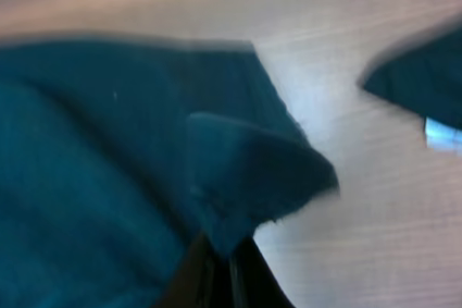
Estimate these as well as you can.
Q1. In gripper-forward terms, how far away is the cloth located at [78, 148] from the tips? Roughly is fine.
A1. 10 in

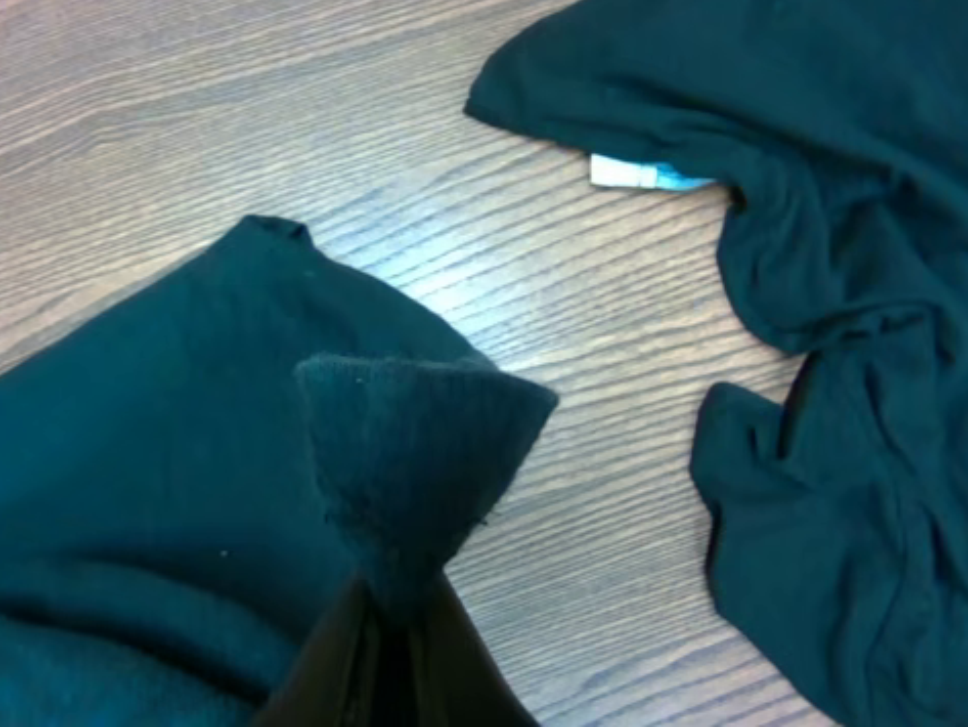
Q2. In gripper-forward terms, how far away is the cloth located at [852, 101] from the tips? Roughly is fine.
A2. 11 in

